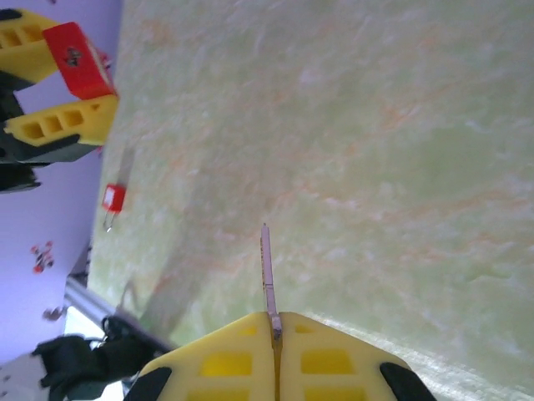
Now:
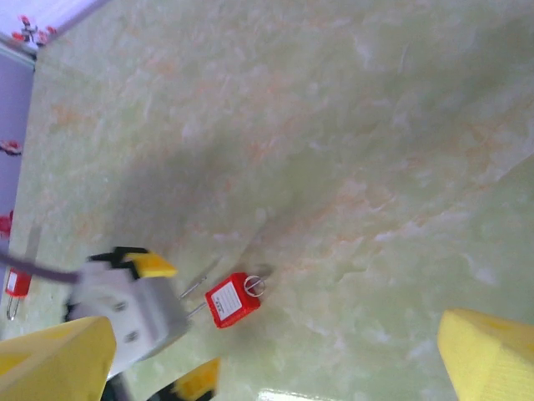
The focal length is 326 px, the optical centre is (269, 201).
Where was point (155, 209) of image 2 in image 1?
[260, 157]
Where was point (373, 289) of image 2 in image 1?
[513, 300]
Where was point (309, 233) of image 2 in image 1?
[443, 222]
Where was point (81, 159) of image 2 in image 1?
[178, 86]
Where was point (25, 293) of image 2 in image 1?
[119, 209]
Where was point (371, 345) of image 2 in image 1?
[497, 354]
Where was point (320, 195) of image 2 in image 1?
[468, 183]
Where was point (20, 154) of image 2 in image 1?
[109, 67]
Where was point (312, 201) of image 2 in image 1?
[455, 189]
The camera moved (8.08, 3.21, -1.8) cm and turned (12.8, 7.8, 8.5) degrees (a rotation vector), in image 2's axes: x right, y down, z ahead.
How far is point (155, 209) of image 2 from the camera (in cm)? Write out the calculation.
Match in image 1: (260, 157)
Lens distortion: small
Corrected for the turn = (260, 157) rotated by (-12.8, -7.8, -8.5) degrees = (214, 235)
Parallax in x = 214 − 155 = 59 px
Pixels from centre = 214 − 269 = -55 px
Depth = (focal length × move right − pixels from centre × move ahead) ÷ parallax = (326 × 8.08 − (-55) × (-1.8)) ÷ 59 = (2634.08 − 99) ÷ 59 = 2535.08 ÷ 59 = 43.0 cm
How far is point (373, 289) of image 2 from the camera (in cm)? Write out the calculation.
Match in image 1: (513, 300)
Lens distortion: small
Corrected for the turn = (513, 300) rotated by (-12.8, -7.8, -8.5) degrees = (483, 337)
Parallax in x = 483 − 373 = 110 px
Pixels from centre = 483 − 269 = 214 px
Depth = (focal length × move right − pixels from centre × move ahead) ÷ parallax = (326 × 8.08 − 214 × (-1.8)) ÷ 110 = (2634.08 − (-385.2)) ÷ 110 = 3019.28 ÷ 110 = 27.4 cm
